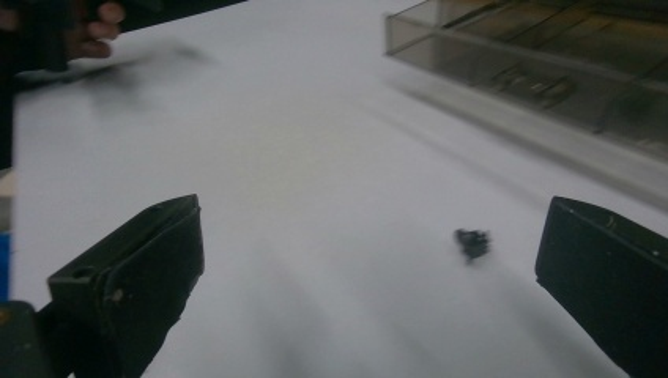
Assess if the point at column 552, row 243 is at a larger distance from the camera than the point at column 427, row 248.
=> Nope
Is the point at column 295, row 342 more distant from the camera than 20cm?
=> Nope
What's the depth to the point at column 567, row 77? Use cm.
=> Around 15.7cm
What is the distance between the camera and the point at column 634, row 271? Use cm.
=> Around 6.4cm
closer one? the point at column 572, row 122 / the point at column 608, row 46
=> The point at column 572, row 122
